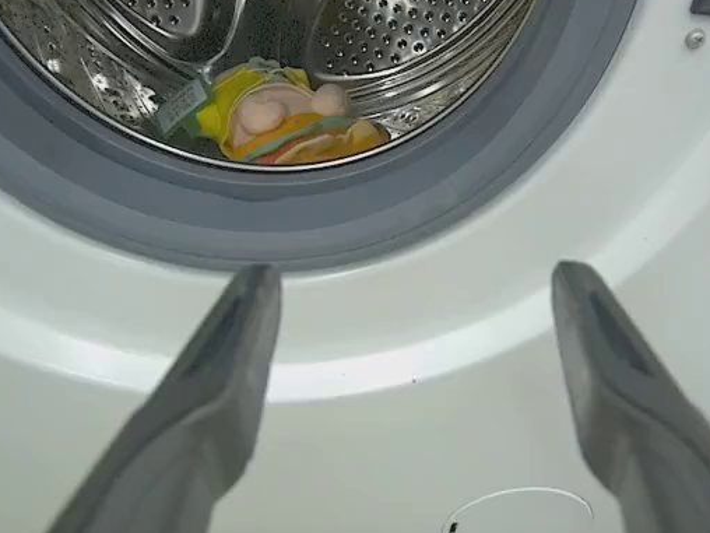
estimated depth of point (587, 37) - 11.4 inches
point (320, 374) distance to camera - 16.3 inches
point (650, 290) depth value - 14.0 inches
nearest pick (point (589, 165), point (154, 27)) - point (589, 165)
